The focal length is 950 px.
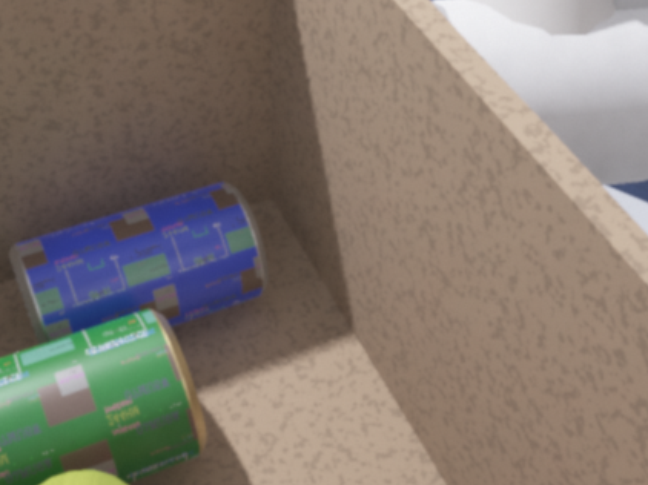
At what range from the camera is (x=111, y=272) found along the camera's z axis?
0.468 meters

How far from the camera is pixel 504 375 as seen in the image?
0.369m

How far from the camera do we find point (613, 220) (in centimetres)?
28.5

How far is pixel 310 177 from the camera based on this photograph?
1.673 feet

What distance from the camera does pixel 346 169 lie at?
458 mm

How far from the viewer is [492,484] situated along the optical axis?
1.351 ft

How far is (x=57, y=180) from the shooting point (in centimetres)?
50.5

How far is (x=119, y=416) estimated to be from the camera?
410mm

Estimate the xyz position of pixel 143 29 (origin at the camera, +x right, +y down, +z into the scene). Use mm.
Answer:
(-88, -103, 464)

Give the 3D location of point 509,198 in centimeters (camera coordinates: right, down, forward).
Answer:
(6.3, -1.5, 32.5)

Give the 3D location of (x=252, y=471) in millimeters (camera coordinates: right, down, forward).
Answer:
(-35, 113, 465)

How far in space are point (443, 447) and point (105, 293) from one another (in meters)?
0.180

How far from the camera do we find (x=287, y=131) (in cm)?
52.2
